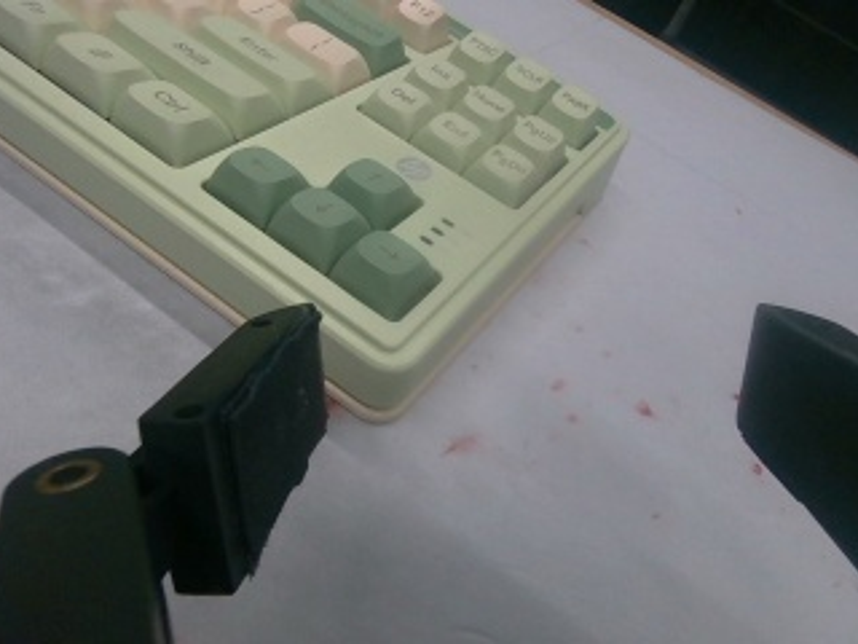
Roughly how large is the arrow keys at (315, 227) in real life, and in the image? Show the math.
Real span ~ 1.7 cm
Opposite edges: (293, 251), (344, 199)
Span in the image = sqrt((344 - 293)**2 + (251 - 199)**2) = 73 px
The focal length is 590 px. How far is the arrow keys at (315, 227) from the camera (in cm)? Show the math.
Depth = focal length * real span / span in the image = 590 * 1.7 / 73 = 13.7 cm
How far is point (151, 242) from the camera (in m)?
0.136
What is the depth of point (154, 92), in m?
0.140
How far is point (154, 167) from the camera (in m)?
0.134
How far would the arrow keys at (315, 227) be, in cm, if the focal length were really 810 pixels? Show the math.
Depth = focal length * real span / span in the image = 810 * 1.7 / 73 = 18.9 cm
